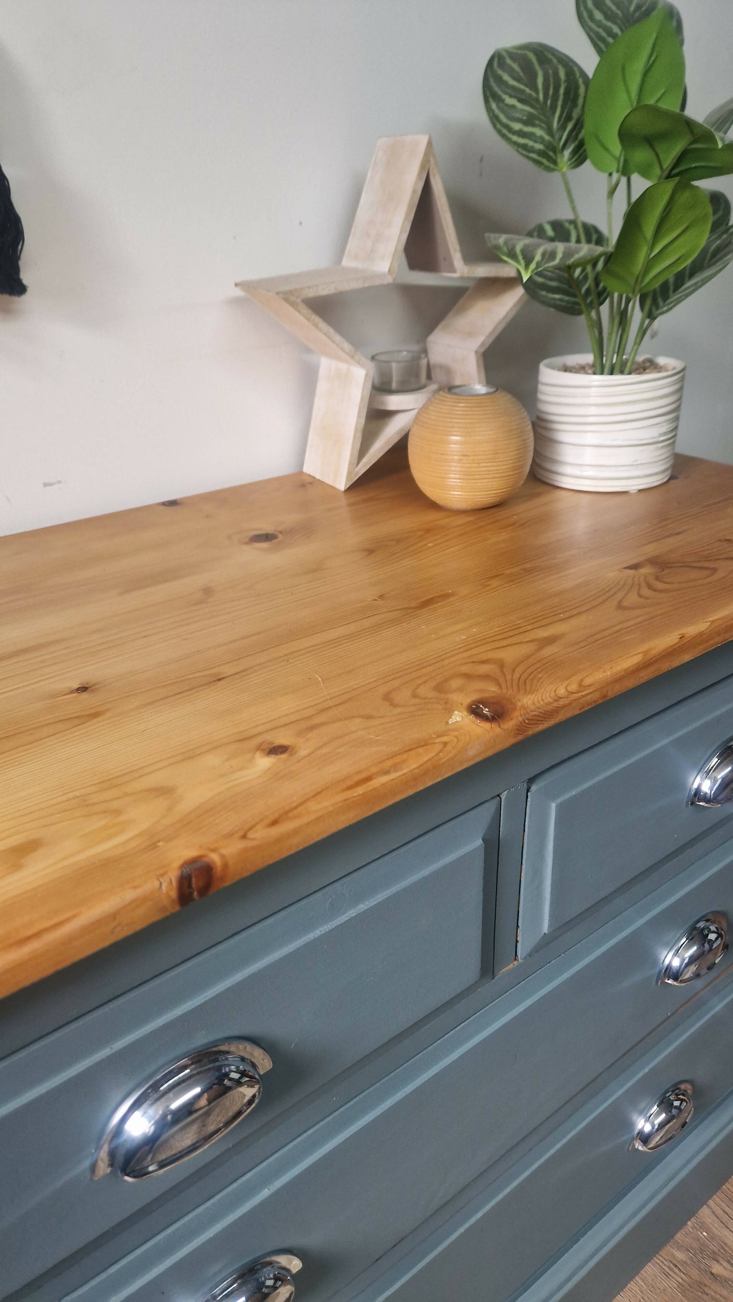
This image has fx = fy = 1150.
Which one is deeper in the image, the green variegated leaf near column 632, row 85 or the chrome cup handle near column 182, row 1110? green variegated leaf
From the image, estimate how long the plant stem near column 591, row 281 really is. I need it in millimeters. 160
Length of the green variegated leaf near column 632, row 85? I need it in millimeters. 116
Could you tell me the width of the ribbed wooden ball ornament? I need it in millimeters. 96
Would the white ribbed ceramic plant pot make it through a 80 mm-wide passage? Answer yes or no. no
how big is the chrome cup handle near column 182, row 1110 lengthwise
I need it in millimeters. 104
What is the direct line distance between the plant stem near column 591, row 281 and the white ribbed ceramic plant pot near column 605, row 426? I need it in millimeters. 112
